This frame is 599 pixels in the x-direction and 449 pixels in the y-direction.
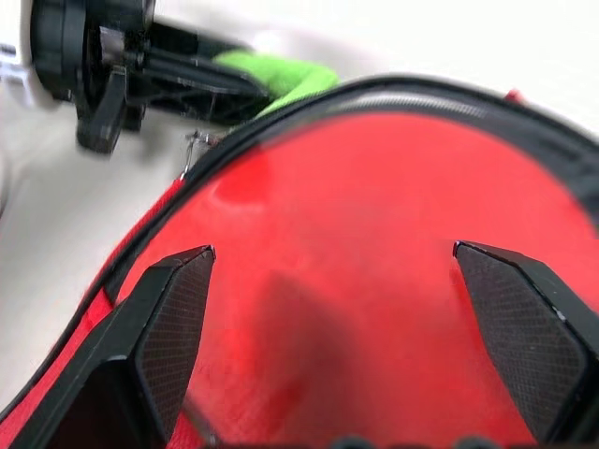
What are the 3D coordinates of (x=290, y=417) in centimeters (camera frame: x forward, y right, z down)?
(10.1, -0.1, 5.3)

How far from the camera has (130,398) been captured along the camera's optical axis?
61 millimetres

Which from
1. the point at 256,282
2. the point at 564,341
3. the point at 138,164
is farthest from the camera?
the point at 138,164

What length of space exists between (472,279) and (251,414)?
0.069m

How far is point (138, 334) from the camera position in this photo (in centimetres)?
6.3

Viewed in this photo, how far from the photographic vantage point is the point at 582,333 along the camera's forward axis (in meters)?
0.060

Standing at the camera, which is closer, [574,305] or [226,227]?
[574,305]

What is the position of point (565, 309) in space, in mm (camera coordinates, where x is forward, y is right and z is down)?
(66, 49, 15)

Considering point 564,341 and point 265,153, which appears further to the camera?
point 265,153

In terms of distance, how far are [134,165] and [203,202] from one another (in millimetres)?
73

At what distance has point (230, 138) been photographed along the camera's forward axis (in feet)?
0.529

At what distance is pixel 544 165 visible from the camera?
0.465ft

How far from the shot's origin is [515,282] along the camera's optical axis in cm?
7.7

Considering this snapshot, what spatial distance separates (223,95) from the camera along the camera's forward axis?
0.166 m

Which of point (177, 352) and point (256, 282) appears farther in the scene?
point (256, 282)

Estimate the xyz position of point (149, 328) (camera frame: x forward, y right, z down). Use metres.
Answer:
(0.064, -0.025, 0.018)

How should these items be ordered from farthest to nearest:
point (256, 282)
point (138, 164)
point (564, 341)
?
1. point (138, 164)
2. point (256, 282)
3. point (564, 341)

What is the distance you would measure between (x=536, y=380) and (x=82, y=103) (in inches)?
7.19

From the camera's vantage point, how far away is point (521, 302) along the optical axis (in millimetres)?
75

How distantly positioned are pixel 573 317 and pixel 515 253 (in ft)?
0.074

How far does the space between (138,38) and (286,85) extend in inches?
2.65

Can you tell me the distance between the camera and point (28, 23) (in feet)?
0.456

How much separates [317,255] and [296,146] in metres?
0.057
